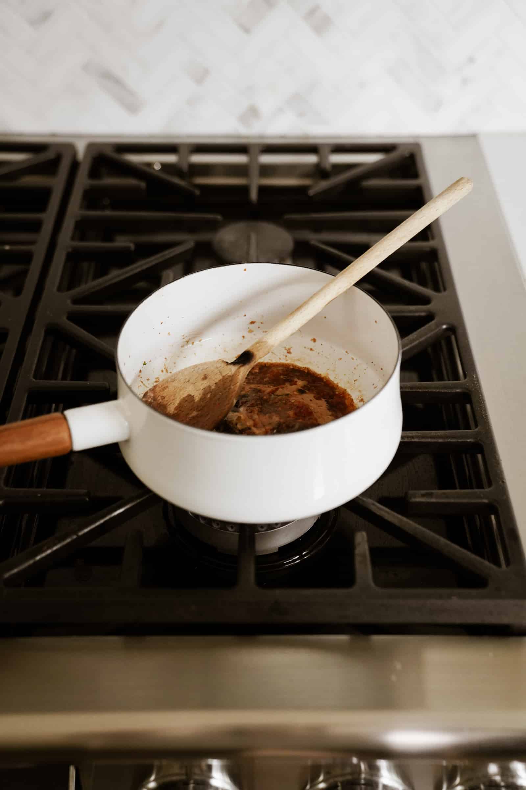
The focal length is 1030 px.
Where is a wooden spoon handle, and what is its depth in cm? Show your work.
Position in the image: (361, 266)
Edge pixels: (252, 356), (470, 179)
Span in the image = sqrt((470 - 252)^2 + (356 - 179)^2) = 281 px
True span: about 19.3 cm
Depth = focal length * true span / span in the image = 1030 * 19.3 / 281 = 70.7 cm
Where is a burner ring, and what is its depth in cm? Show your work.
Position in the image: (264, 561)
Edge pixels: (177, 547), (322, 548)
Span in the image = sqrt((322 - 177)^2 + (548 - 547)^2) = 145 px
True span: about 9.6 cm
Depth = focal length * true span / span in the image = 1030 * 9.6 / 145 = 68.2 cm
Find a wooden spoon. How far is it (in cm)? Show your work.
Position in the image: (228, 379)
Edge pixels: (169, 415), (471, 182)
Span in the image = sqrt((471 - 169)^2 + (415 - 182)^2) = 381 px
True span: about 26.3 cm
Depth = focal length * true span / span in the image = 1030 * 26.3 / 381 = 71.1 cm
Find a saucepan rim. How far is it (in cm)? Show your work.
Position in the image: (269, 436)
Edge pixels: (120, 374), (396, 370)
Span in the image = sqrt((396 - 120)^2 + (374 - 370)^2) = 276 px
True span: about 15.8 cm
Depth = focal length * true span / span in the image = 1030 * 15.8 / 276 = 59.0 cm
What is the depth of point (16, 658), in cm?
61.4
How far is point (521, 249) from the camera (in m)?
0.908
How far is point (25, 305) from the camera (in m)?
0.826
